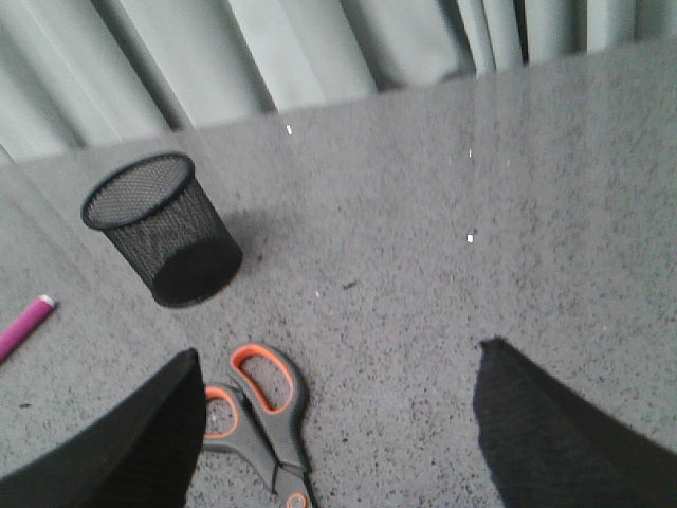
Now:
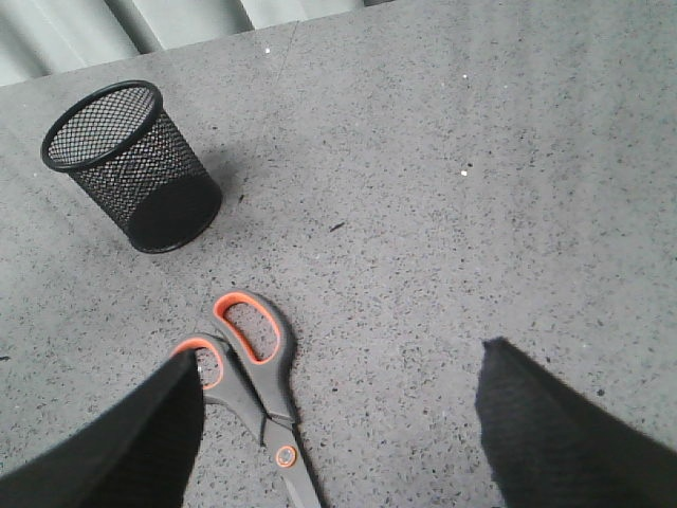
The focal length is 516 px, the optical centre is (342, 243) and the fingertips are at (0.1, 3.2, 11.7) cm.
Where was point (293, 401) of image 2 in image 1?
[304, 450]
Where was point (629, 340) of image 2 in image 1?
[629, 395]
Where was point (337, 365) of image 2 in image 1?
[348, 416]
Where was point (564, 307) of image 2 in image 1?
[566, 363]
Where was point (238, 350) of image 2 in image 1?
[252, 400]
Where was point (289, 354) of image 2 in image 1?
[301, 404]
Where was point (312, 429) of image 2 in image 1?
[322, 478]
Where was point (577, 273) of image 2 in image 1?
[577, 332]
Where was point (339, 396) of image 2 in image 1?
[349, 446]
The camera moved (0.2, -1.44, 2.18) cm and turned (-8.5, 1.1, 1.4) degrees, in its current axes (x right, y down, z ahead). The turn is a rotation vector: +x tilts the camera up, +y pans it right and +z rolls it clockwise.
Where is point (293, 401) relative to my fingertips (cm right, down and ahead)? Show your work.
Same point in image 1: (304, 450)
Lens distortion: small
Corrected for the turn = (304, 450) rotated by (8.5, -1.1, -1.4) degrees = (300, 367)
Parallax in y = 367 - 401 = -34 px
Pixels from centre = 367 - 243 = 124 px
Depth = (focal length * move down - pixels from centre * move ahead) / parallax = (516 * (-1.44) - 124 * 2.18) / (-34) = (-743.04 - 270.32) / (-34) = -1013.36 / (-34) = 29.8 cm
Right of the camera = (x - centre x) * depth / focal length = (293 - 342) * 29.8 / 516 = -2.8 cm
Down from the camera = (y - centre y) * depth / focal length = (401 - 243) * 29.8 / 516 = 9.1 cm
From the fingertips = (right, down, depth) - fingertips = (-2.8, 9.1, 29.8) - (0.1, 3.2, 11.7) = (-2.9, 5.9, 18.1) cm
Would closing now pinch that exact spot? no
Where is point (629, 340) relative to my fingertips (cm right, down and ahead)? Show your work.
Same point in image 1: (629, 395)
Lens distortion: small
Corrected for the turn = (629, 395) rotated by (8.5, -1.1, -1.4) degrees = (610, 307)
Parallax in y = 307 - 340 = -33 px
Pixels from centre = 307 - 243 = 64 px
Depth = (focal length * move down - pixels from centre * move ahead) / parallax = (516 * (-1.44) - 64 * 2.18) / (-33) = (-743.04 - 139.52) / (-33) = -882.56 / (-33) = 26.7 cm
Right of the camera ~ 14.6 cm
Down from the camera ~ 5.0 cm
From the fingertips = (right, down, depth) - fingertips = (14.6, 5.0, 26.7) - (0.1, 3.2, 11.7) = (14.5, 1.8, 15.0) cm
Would closing now pinch that exact spot? no
